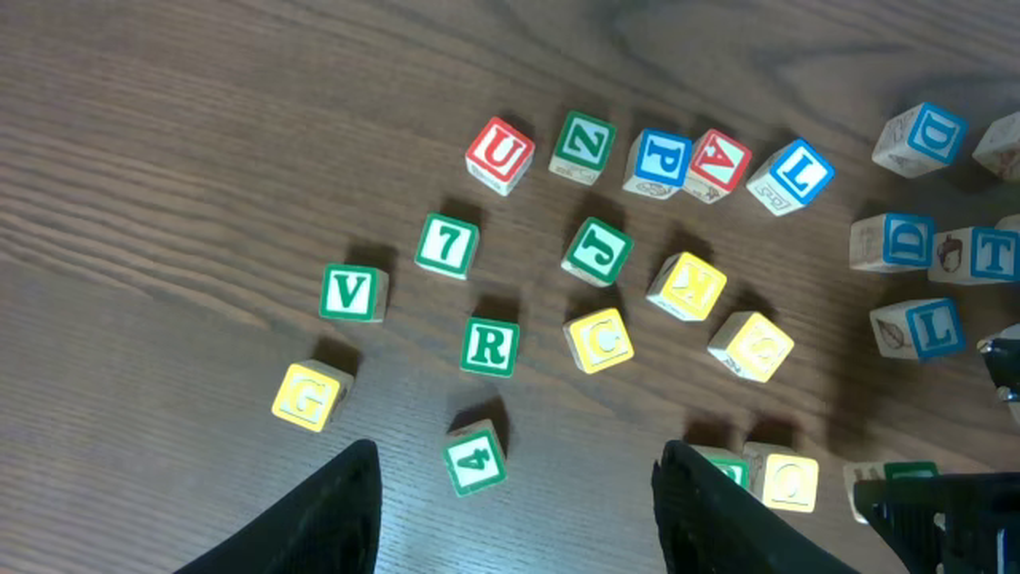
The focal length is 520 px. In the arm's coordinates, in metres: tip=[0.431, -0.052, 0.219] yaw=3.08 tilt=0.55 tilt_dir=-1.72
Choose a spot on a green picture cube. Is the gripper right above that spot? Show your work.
Green picture cube: pixel (486, 353)
Going straight down, the gripper lands at: (491, 377)
Error right in the image ≈ -0.003 m
Error up in the image ≈ 0.016 m
Image right, in the arm's axes = (cos(yaw), sin(yaw)) = (cos(3.08), sin(3.08)) = (-0.998, 0.062)
Image up, in the arm's axes = (-sin(yaw), cos(yaw)) = (-0.062, -0.998)
Move = error right * image right + error up * image up = -0.003 * (-0.998, 0.062) + 0.016 * (-0.062, -0.998) = (0.002, -0.016) m
Target = tip + move = (0.431, -0.052) + (0.002, -0.016) = (0.433, -0.068) m
Distance to move = sqrt(0.002^2 + (-0.016)^2) = 0.016 m
Lined up (within 0.02 m)? 0.016 < 0.02, so yes
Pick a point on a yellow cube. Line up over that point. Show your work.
Yellow cube: pixel (596, 332)
Going straight down, the gripper lands at: (491, 377)
Error right in the image ≈ 0.058 m
Error up in the image ≈ 0.029 m
Image right, in the arm's axes = (cos(yaw), sin(yaw)) = (cos(3.08), sin(3.08)) = (-0.998, 0.062)
Image up, in the arm's axes = (-sin(yaw), cos(yaw)) = (-0.062, -0.998)
Move = error right * image right + error up * image up = 0.058 * (-0.998, 0.062) + 0.029 * (-0.062, -0.998) = (-0.060, -0.025) m
Target = tip + move = (0.431, -0.052) + (-0.060, -0.025) = (0.371, -0.077) m
Distance to move = sqrt((-0.060)^2 + (-0.025)^2) = 0.065 m
Lined up already (within 0.02 m)? 0.065 >= 0.02, so no
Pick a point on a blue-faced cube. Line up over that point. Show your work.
Blue-faced cube: pixel (788, 182)
Going straight down, the gripper lands at: (491, 377)
Error right in the image ≈ 0.170 m
Error up in the image ≈ 0.117 m
Image right, in the arm's axes = (cos(yaw), sin(yaw)) = (cos(3.08), sin(3.08)) = (-0.998, 0.062)
Image up, in the arm's axes = (-sin(yaw), cos(yaw)) = (-0.062, -0.998)
Move = error right * image right + error up * image up = 0.170 * (-0.998, 0.062) + 0.117 * (-0.062, -0.998) = (-0.177, -0.106) m
Target = tip + move = (0.431, -0.052) + (-0.177, -0.106) = (0.254, -0.158) m
Distance to move = sqrt((-0.177)^2 + (-0.106)^2) = 0.206 m
Lined up already (within 0.02 m)? 0.206 >= 0.02, so no
